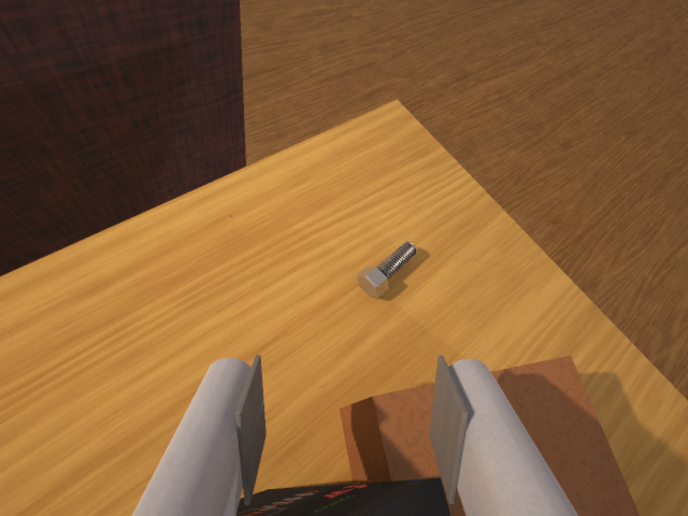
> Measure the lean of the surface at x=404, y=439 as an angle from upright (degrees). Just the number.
90
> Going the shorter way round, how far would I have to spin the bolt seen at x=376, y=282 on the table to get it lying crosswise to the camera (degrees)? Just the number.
45
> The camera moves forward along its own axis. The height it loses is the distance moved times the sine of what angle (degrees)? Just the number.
62
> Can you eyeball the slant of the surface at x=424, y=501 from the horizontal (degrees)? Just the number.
31
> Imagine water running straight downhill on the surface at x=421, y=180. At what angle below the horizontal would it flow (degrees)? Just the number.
0
